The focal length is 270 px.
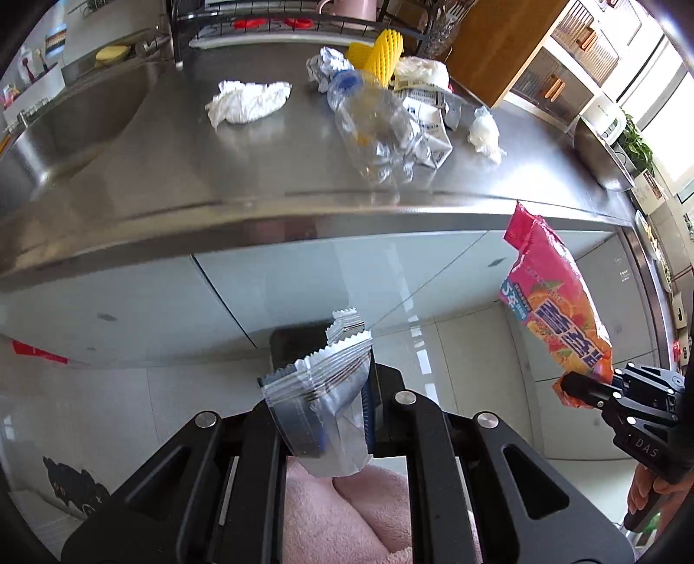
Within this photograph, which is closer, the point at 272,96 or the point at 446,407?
the point at 272,96

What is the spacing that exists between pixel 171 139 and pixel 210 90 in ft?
0.336

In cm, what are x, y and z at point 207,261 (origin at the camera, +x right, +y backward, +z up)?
(-14.5, -25.0, 1.8)

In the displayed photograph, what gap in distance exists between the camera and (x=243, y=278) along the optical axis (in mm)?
308

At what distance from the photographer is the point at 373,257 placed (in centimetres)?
33.3

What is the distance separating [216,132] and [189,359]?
829 mm

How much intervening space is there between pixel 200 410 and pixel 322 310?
64.6 cm

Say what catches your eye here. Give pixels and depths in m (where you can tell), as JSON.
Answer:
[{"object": "steel counter", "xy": [260, 174], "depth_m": 0.192}, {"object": "dish rack", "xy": [282, 21]}, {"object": "sink", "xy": [65, 129]}, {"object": "crushed clear bottle", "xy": [373, 125]}, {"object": "white tissue", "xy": [247, 103], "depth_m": 0.194}, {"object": "silver foil wrapper", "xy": [322, 402], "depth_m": 0.068}]

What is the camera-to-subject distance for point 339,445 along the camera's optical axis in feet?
0.233

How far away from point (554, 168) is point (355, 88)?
1.314ft

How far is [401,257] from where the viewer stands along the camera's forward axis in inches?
13.91

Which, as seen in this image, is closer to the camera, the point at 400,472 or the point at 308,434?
the point at 308,434

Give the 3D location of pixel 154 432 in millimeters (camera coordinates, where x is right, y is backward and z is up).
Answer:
(-700, -657, -559)

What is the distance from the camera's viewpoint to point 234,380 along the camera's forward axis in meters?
0.815

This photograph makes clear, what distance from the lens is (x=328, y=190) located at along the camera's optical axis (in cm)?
19.9

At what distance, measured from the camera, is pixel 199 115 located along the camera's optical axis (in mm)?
209

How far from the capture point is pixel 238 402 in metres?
0.789

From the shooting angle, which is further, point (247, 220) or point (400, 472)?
point (400, 472)
